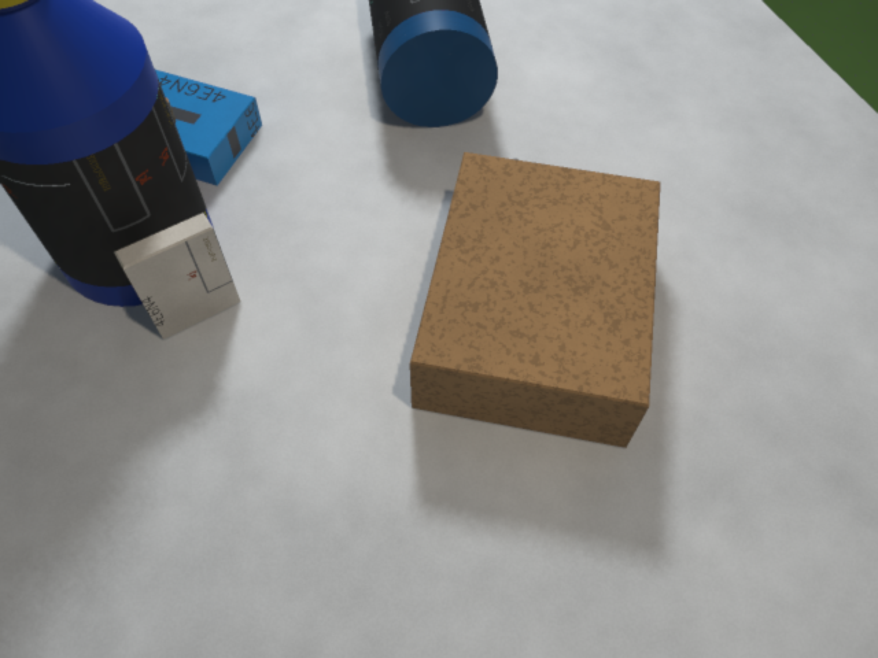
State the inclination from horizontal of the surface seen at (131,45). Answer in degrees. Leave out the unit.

53

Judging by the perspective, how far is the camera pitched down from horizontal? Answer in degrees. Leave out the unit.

57

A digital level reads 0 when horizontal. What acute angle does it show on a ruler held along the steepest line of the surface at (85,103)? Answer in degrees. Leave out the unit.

53

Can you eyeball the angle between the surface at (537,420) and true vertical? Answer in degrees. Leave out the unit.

0

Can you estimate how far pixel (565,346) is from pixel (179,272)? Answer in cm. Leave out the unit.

15.5

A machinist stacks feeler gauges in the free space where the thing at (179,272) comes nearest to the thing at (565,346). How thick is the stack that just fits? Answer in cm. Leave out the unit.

8.6

